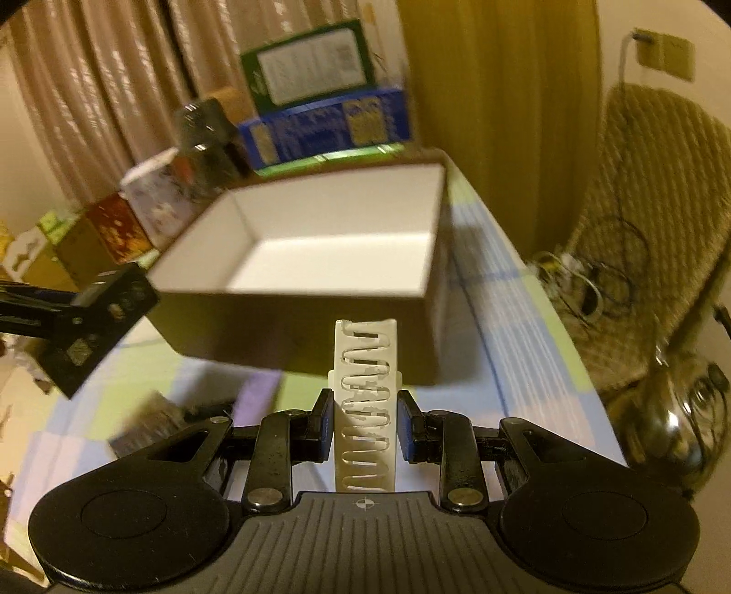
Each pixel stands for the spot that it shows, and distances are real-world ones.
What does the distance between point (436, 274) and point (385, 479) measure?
0.618 ft

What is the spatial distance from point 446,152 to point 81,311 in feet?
2.503

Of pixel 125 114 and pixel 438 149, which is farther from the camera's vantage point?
pixel 125 114

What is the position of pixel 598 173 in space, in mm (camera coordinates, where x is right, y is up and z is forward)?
(574, 350, 640)

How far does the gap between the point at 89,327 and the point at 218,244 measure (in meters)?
0.308

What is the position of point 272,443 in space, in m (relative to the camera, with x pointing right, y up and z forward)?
(-0.022, -0.031, 0.077)

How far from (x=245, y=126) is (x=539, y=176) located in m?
0.718

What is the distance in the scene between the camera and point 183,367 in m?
0.396

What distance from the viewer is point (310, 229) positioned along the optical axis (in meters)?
0.512

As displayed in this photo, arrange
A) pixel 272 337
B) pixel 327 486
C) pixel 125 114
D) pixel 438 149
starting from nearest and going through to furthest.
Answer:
pixel 327 486, pixel 272 337, pixel 438 149, pixel 125 114

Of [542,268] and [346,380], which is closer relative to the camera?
[346,380]

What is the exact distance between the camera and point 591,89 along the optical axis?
0.575 meters

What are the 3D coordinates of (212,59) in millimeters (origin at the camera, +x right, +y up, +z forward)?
(-677, 1142, 1087)

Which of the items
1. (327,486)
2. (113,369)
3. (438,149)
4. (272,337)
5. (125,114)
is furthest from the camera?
(125,114)

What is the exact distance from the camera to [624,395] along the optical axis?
54.8 centimetres

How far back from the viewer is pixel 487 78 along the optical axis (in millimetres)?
583

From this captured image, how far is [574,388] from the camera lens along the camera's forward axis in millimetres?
265

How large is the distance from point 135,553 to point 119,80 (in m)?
1.848

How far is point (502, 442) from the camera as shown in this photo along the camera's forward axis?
0.081 metres

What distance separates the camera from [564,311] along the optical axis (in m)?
0.725

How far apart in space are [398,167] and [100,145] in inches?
66.85

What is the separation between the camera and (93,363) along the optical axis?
0.654 ft

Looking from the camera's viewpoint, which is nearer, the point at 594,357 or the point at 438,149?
the point at 594,357
